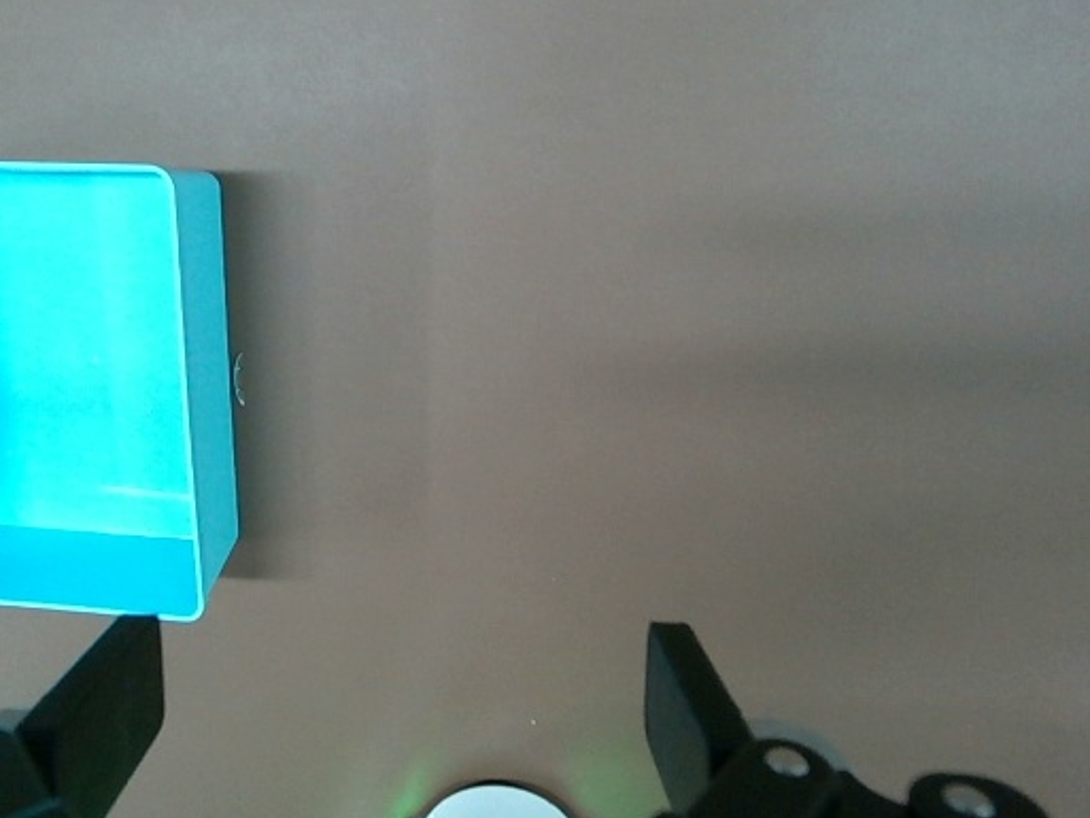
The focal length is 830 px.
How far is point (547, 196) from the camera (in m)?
0.59
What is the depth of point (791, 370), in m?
0.60
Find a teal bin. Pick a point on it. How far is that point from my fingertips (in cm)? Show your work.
Where the fingertips would meet: at (405, 668), depth ≈ 16.4 cm
Teal bin: at (32, 307), depth ≈ 64.6 cm
Ahead = object depth - fingertip depth = 64.6 - 16.4 = 48.2 cm
Right of the fingertips ≈ -32.4 cm
Down from the fingertips ≈ -10.2 cm
Total distance = √(ahead² + right² + down²) = √(48.2² + (-32.4)² + (-10.2)²) = 59.0 cm
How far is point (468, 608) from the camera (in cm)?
67.8
